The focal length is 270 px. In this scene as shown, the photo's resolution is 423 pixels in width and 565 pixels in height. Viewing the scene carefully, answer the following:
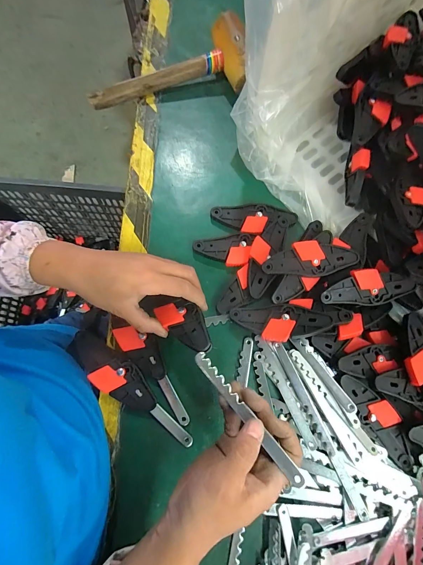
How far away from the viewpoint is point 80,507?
25.4cm

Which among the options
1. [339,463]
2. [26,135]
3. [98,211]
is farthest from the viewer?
[26,135]

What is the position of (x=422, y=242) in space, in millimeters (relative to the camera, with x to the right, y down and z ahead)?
(272, -51, 339)

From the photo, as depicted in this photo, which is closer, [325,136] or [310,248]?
[310,248]

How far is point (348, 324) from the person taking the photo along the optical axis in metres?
0.343

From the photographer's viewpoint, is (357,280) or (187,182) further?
(187,182)

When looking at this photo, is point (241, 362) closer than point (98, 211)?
Yes

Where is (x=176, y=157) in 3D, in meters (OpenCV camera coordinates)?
(-0.052, -0.193, 0.437)

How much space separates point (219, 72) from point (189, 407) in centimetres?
52.5

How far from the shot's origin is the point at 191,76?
1.524 feet

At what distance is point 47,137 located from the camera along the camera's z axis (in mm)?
1356

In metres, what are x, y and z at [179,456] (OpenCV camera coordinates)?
(-0.038, 0.210, 0.328)

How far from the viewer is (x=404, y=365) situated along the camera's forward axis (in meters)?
0.324

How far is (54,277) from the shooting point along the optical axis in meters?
0.290

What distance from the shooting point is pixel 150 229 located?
41.3 centimetres

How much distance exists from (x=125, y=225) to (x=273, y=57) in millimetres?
276

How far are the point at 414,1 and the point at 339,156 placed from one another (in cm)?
23.8

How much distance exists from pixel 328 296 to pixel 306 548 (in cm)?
28.1

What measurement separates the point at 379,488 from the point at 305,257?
28.4cm

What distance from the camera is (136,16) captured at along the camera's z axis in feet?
3.595

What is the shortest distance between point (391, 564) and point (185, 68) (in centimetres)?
71.8

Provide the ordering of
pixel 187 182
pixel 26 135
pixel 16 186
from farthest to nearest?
pixel 26 135, pixel 16 186, pixel 187 182

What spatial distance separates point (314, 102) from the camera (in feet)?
1.418
